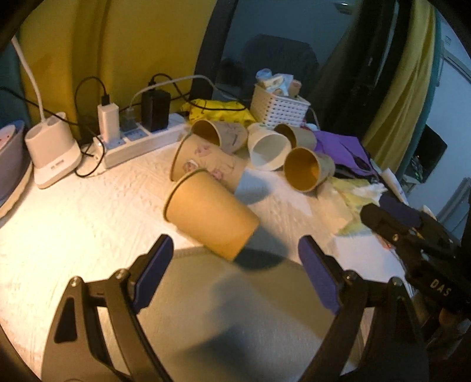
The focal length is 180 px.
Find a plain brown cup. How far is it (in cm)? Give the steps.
Position in the image: (209, 217)
Edges: (175, 186), (244, 245)
Size in the image = sqrt((244 - 175)**2 + (245 - 186)**2) = 91 px
Real size ~ 7.9 cm
Depth = focal length * real size / size in the image = 180 * 7.9 / 91 = 15.6 cm
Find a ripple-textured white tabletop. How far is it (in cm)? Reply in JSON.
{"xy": [88, 211], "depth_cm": 16.9}
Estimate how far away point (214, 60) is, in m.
0.319
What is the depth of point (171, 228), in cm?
19.1
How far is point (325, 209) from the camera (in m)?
0.259
